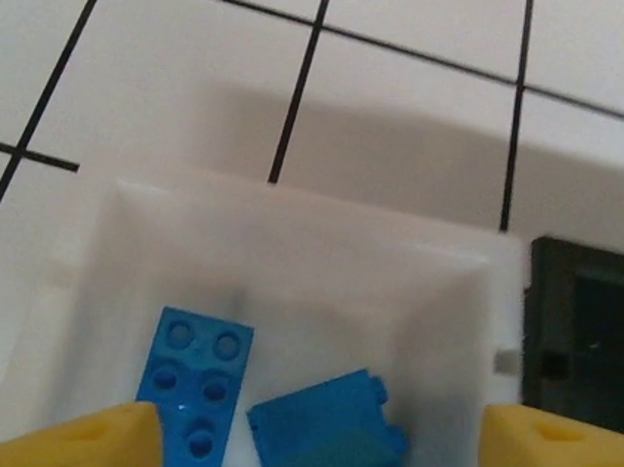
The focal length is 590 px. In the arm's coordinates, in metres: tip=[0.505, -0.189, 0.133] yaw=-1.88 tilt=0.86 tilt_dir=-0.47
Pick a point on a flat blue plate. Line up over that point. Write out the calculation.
Flat blue plate: at (194, 416)
Going straight down, the gripper lands at: (262, 443)
Gap right in the picture ~ -0.020 m
Gap up in the picture ~ 0.007 m
Picture right, in the arm's axes = (cos(yaw), sin(yaw)) = (cos(-1.88), sin(-1.88)) = (-0.304, -0.953)
Picture up, in the arm's axes = (-sin(yaw), cos(yaw)) = (0.953, -0.304)
Move = gap right * picture right + gap up * picture up = -0.020 * (-0.304, -0.953) + 0.007 * (0.953, -0.304) = (0.013, 0.017) m
Target = tip + move = (0.505, -0.189) + (0.013, 0.017) = (0.518, -0.172) m
Length of the move = sqrt(0.013**2 + 0.017**2) = 0.021 m
Lined up before moving (within 0.02 m)? 0.021 >= 0.02, so no
